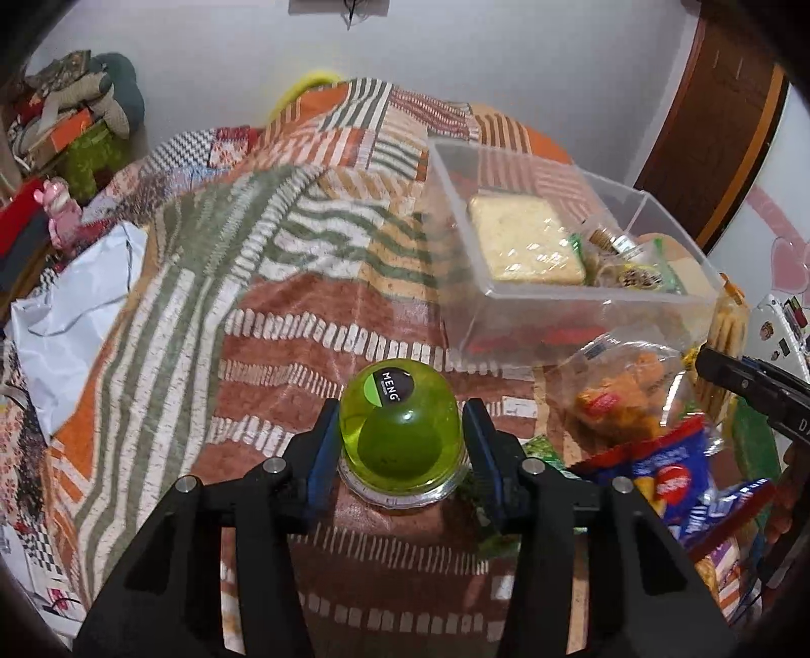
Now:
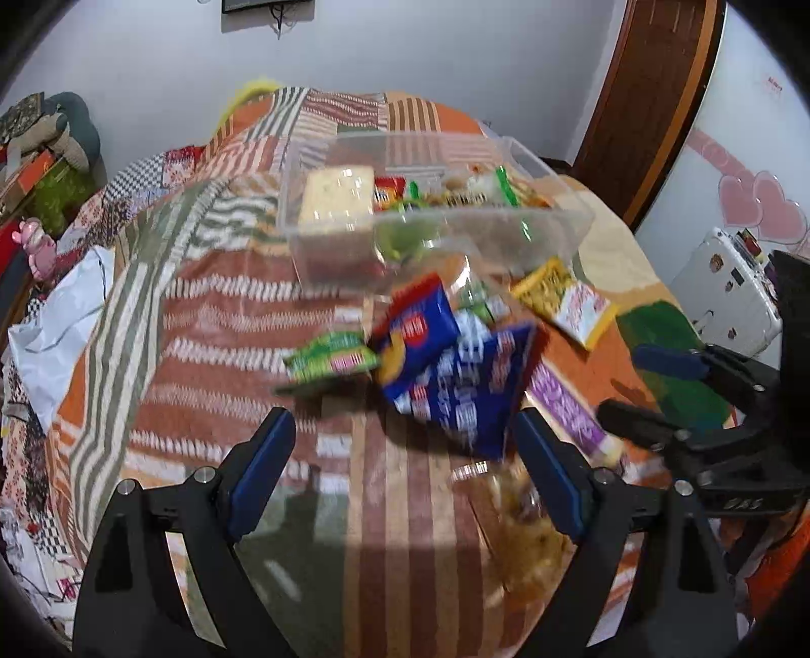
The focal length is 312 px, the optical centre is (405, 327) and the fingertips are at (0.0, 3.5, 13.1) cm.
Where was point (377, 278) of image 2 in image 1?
[548, 359]
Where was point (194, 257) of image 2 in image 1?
[270, 277]
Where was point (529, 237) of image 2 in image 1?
[684, 324]
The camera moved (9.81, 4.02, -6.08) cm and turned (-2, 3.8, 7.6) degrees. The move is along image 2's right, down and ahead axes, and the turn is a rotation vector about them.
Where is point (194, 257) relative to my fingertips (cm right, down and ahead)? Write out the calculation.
In image 1: (270, 277)
Lens distortion: too large to triangulate
Estimated depth: about 24.4 cm
Right of the camera: about -20.3 cm
Down from the camera: about -6.7 cm
From the fingertips = (right, down, depth) - fingertips = (-20.3, -6.7, 24.4) - (0.0, 3.5, 13.1) = (-20.3, -10.2, 11.3) cm
Between the fingers? no
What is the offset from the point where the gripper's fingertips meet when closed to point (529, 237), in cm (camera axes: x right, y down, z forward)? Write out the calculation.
In image 1: (684, 324)
Lens distortion: too large to triangulate
Estimated depth: about 23.5 cm
Right of the camera: about 10.2 cm
Down from the camera: about -7.4 cm
From the fingertips = (right, down, depth) - fingertips = (10.2, -7.4, 23.5) - (0.0, 3.5, 13.1) = (10.2, -10.9, 10.4) cm
Between the fingers? no
